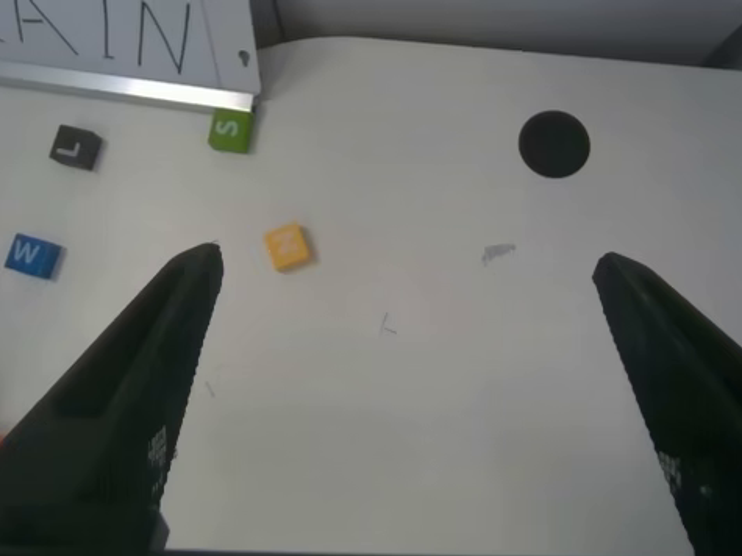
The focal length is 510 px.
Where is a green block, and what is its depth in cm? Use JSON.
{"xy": [231, 133], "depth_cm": 40.9}
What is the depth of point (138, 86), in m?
0.42
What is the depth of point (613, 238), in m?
0.41
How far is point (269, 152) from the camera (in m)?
0.42
